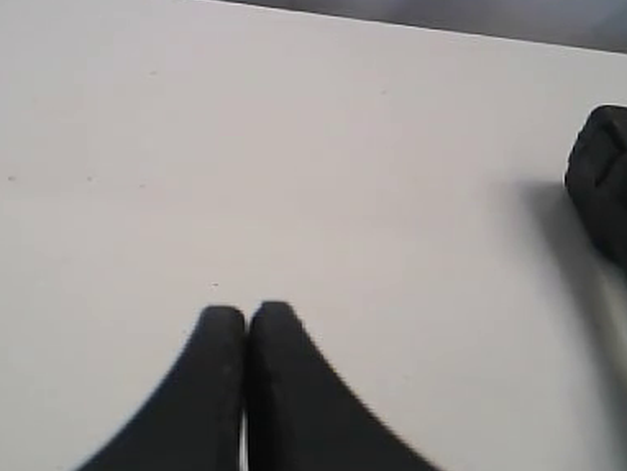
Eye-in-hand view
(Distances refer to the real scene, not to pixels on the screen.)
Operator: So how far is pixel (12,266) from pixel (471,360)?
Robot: My estimate is 22.1 centimeters.
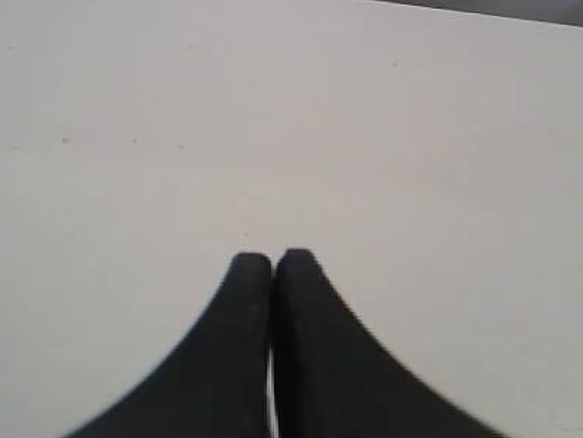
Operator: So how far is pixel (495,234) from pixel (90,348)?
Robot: My estimate is 23.3 centimeters.
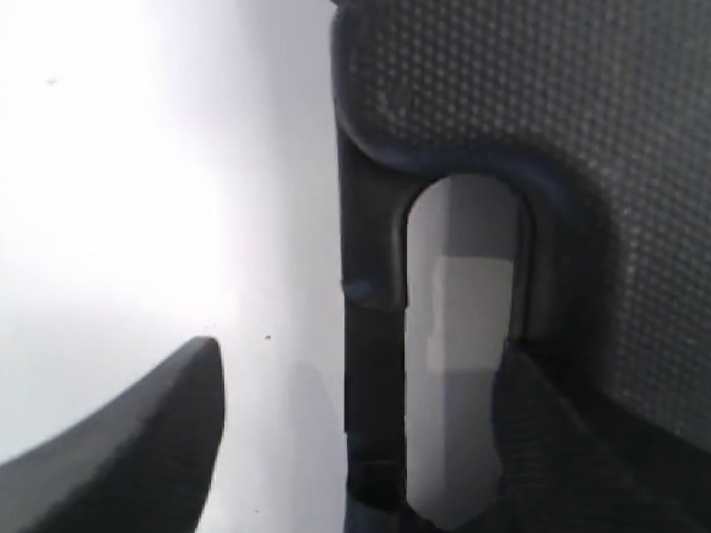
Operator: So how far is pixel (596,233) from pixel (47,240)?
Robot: My estimate is 14.9 centimeters.
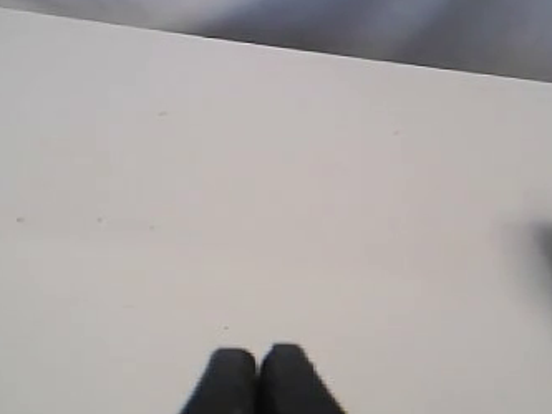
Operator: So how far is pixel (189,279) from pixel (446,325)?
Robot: My estimate is 13.3 centimeters.
